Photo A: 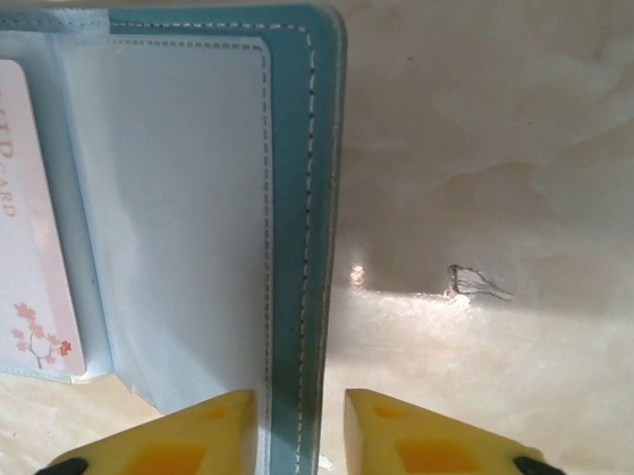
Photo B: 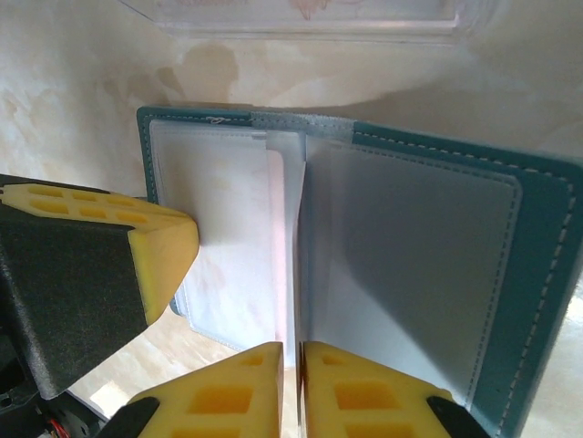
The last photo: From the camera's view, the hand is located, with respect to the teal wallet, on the left.
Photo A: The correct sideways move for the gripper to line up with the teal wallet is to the left.
